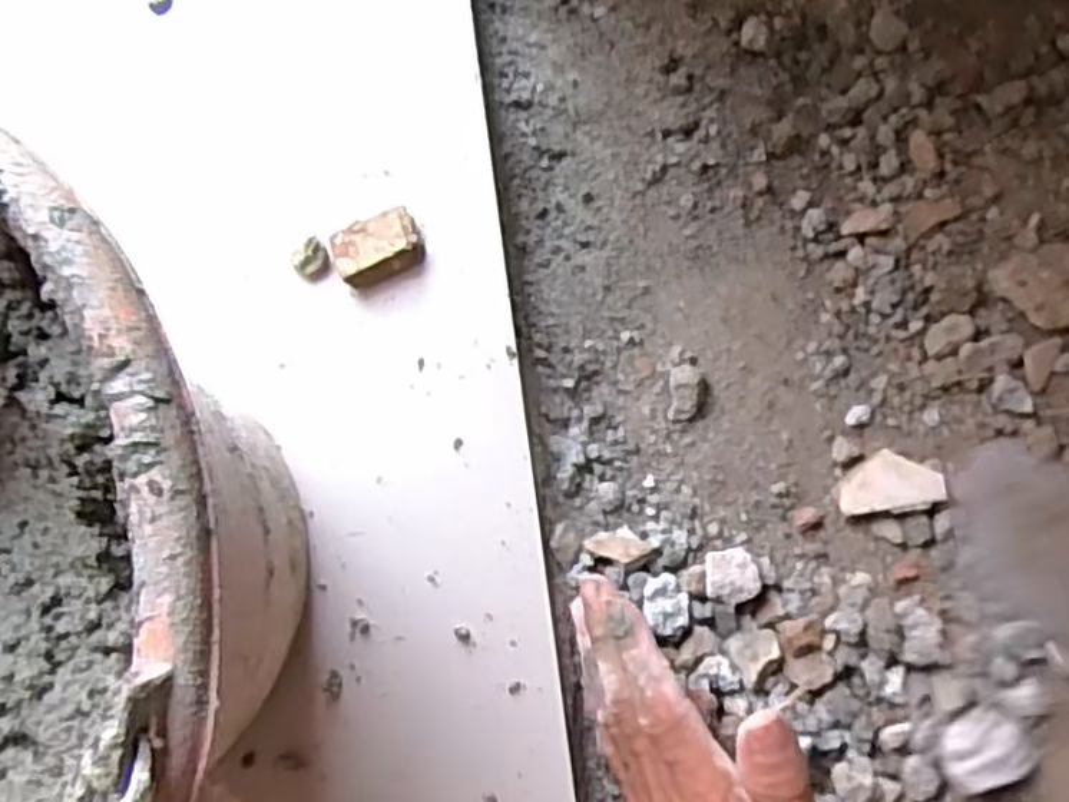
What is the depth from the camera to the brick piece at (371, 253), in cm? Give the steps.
Edge pixels: (334, 267), (419, 228)
Real size across the view ≈ 4.1 cm
Size in the image = √((419 − 334)² + (267 − 228)²) = 94 px
Focal length ≈ 950 px
Distance = focal length × real size ÷ size in the image = 950 × 4.1 ÷ 94 = 41.4 cm
